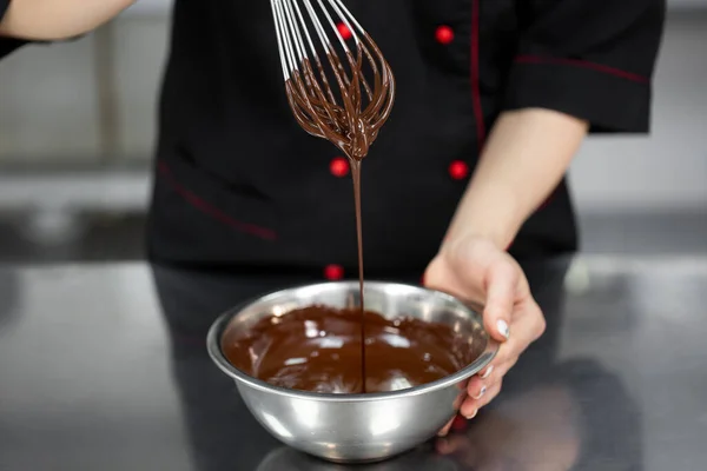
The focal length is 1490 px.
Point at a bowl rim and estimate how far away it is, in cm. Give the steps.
Pixel: (331, 396)
Opposite edges: (206, 346), (496, 353)
Size in pixels = √((496 - 206)² + (353 - 346)²) = 290 px
True size ≈ 21.0 cm
Distance = focal length · true size / size in pixels = 1490 · 21.0 / 290 = 107.9 cm
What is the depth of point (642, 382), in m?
1.232
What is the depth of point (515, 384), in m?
1.232
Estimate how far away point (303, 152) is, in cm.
146.9
